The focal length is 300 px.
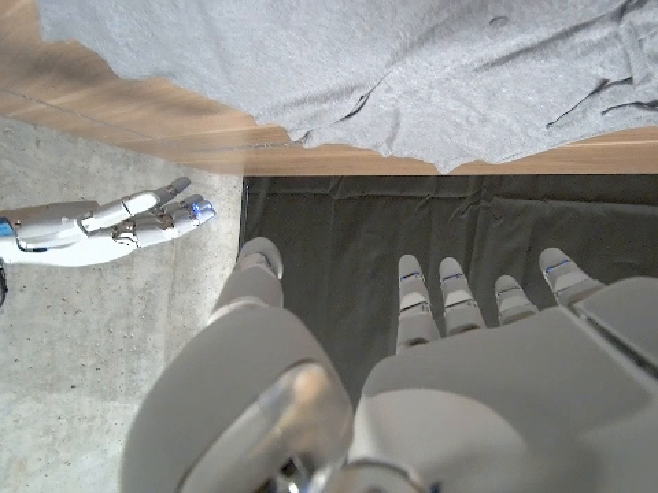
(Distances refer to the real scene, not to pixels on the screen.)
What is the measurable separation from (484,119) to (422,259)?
40.8 centimetres

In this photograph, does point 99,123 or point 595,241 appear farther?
point 99,123

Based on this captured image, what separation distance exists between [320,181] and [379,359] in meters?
0.502

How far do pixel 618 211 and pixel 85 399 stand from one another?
1.343 meters

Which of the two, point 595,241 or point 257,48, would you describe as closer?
point 257,48

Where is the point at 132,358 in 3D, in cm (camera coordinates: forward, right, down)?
(101.0, -58.2, 31.5)

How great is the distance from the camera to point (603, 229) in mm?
503

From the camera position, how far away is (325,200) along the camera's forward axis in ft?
3.004

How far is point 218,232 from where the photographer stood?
1163mm

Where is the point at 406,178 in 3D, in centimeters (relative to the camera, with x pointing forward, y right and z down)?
(75.7, 20.1, -15.7)

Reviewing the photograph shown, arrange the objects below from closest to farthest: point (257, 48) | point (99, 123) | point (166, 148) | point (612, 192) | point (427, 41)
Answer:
point (427, 41) < point (257, 48) < point (612, 192) < point (99, 123) < point (166, 148)

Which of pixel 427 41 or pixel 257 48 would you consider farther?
pixel 257 48

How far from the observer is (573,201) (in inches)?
21.05

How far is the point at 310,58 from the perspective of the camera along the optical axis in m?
0.298

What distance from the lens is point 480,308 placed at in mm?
626

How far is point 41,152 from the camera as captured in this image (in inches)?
31.88

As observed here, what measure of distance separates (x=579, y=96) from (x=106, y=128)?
856 mm

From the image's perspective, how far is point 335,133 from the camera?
0.455 metres

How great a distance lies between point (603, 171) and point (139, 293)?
121.3 centimetres

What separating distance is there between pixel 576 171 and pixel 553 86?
387 mm

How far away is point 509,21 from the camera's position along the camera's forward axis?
0.669ft

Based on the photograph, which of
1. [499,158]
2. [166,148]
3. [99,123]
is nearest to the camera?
[499,158]

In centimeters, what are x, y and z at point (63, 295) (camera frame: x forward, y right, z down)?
(86.8, -65.0, 11.6)
